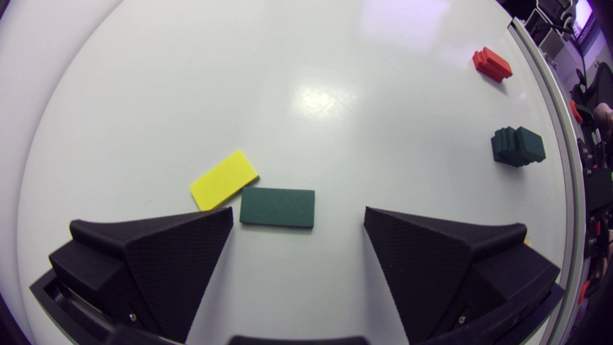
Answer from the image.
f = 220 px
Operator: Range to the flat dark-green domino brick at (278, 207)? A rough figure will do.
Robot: It's roughly 0.12 metres from the lens.
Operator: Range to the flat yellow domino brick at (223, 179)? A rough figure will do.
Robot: It's roughly 0.12 metres from the lens.
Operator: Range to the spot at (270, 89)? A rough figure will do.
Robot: It's roughly 0.15 metres from the lens.
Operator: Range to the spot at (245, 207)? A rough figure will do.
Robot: It's roughly 0.12 metres from the lens.
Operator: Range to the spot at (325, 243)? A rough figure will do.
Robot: It's roughly 0.12 metres from the lens.
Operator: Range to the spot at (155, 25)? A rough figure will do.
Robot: It's roughly 0.21 metres from the lens.
